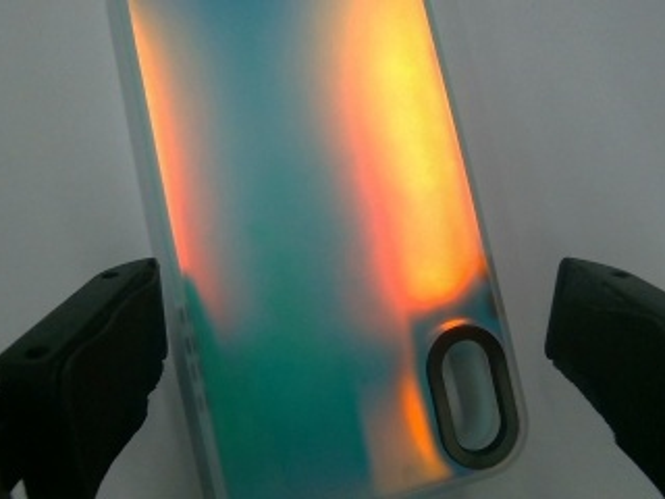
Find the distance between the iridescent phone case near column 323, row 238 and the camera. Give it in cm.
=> 11.1 centimeters
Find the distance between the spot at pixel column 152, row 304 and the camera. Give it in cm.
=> 8.3 centimeters
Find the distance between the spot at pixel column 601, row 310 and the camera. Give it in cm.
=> 8.0 centimeters
